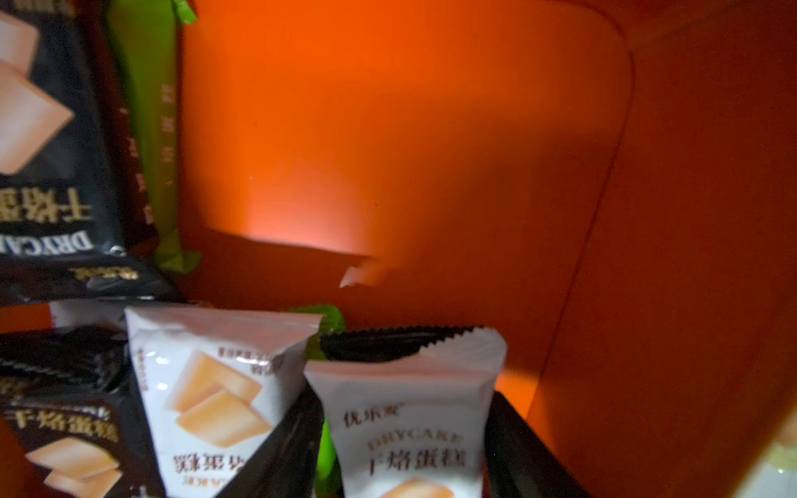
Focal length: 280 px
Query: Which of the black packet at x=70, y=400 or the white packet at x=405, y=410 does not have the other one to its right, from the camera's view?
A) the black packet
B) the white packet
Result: B
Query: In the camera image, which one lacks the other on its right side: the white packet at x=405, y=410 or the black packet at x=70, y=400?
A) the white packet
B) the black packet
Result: A
